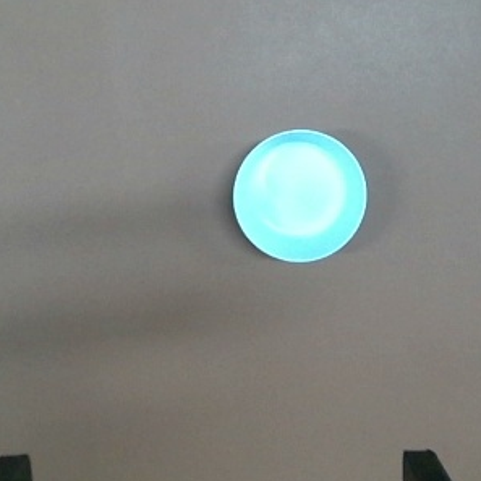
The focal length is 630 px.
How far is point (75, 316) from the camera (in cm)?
63.6
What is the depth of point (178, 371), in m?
0.65
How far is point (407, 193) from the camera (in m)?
0.61
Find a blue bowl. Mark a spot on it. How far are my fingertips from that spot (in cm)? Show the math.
Where the fingertips would meet: at (218, 462), depth ≈ 16.4 cm
Blue bowl: at (300, 187), depth ≈ 60.3 cm
Forward = object depth - fingertip depth = 60.3 - 16.4 = 43.9 cm
Right of the fingertips ≈ 5.0 cm
Down from the fingertips ≈ -10.5 cm
Total distance = √(forward² + right² + down²) = √(43.9² + 5.0² + (-10.5)²) = 45.4 cm
